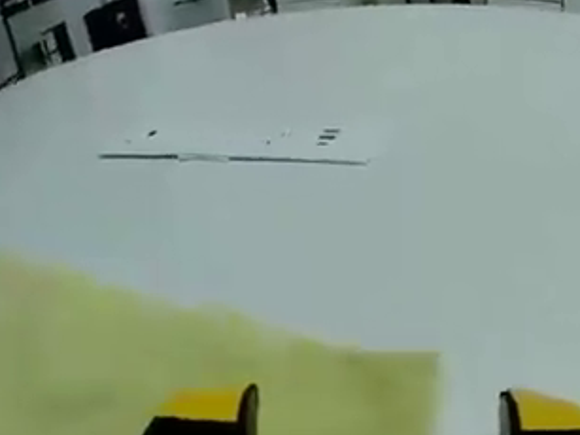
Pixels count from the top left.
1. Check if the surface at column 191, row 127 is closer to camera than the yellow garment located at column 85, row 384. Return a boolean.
False
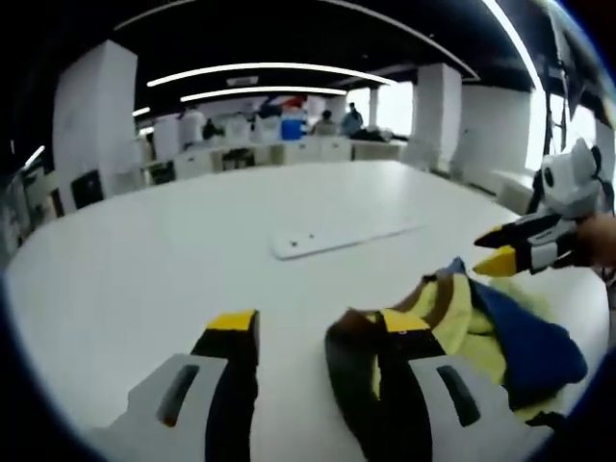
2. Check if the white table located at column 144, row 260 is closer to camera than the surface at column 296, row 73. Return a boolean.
True
